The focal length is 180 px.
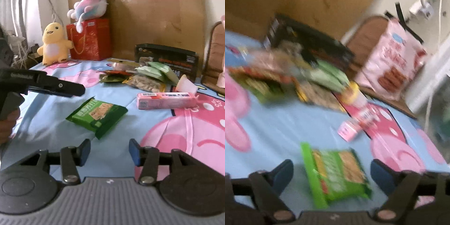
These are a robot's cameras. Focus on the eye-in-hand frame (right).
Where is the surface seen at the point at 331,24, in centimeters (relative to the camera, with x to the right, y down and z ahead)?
(-1.6, -25.5, 46.1)

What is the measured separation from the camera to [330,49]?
0.348m

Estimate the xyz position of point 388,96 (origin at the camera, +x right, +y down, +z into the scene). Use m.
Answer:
(0.173, -0.055, 0.576)

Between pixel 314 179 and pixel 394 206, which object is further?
pixel 314 179

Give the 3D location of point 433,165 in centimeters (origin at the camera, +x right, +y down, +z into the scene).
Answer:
(24.8, 13.2, 38.7)

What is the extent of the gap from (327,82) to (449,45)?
0.650 m

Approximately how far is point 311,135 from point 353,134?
2.48 inches

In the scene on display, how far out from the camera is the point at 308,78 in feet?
0.901

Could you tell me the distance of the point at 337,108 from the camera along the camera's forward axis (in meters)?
0.306

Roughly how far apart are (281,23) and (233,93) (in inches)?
6.72

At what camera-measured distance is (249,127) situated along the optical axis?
169 millimetres

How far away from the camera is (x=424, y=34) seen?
58.4cm

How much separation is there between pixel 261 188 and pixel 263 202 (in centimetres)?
1.3

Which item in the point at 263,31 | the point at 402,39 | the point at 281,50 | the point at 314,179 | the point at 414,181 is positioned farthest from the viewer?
the point at 402,39

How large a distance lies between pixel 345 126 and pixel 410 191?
17.8 cm

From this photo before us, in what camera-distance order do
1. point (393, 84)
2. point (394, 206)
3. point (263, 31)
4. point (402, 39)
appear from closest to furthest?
point (394, 206) < point (263, 31) < point (402, 39) < point (393, 84)

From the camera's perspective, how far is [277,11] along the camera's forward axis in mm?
384

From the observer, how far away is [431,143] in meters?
0.509

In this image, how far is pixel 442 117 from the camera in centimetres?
64.9

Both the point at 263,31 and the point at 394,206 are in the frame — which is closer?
the point at 394,206

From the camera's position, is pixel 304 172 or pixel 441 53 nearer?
pixel 304 172

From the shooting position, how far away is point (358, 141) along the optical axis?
27.0 centimetres

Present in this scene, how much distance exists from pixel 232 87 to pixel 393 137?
0.314 meters
